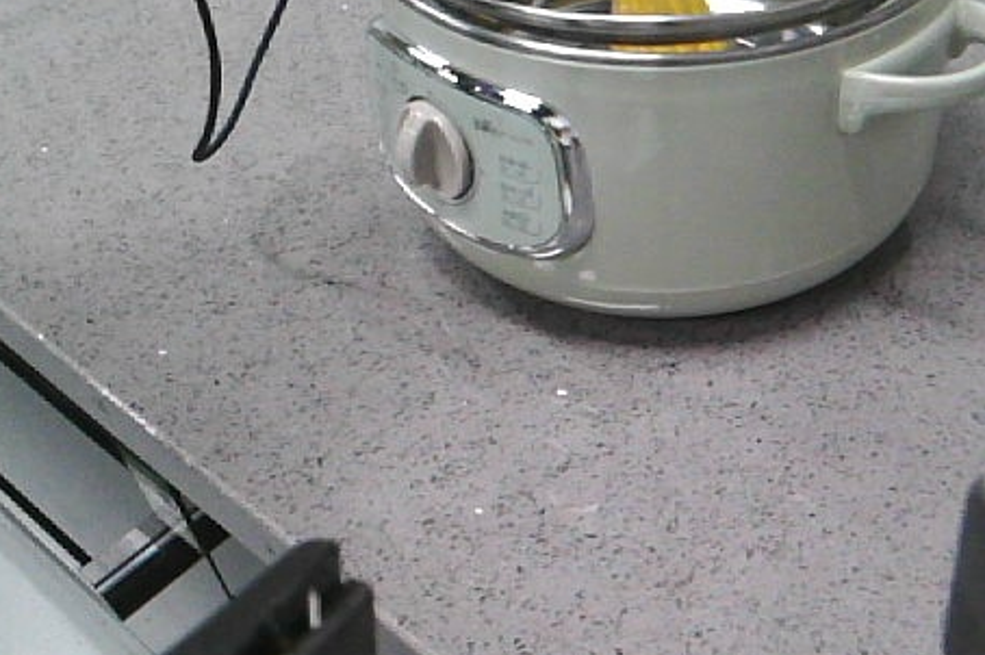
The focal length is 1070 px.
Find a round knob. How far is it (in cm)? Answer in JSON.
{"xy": [430, 146], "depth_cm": 39.4}
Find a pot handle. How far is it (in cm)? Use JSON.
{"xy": [868, 92], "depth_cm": 36.6}
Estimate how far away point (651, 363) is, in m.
0.437
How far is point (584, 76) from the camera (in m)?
0.355
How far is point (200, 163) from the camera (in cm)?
54.5
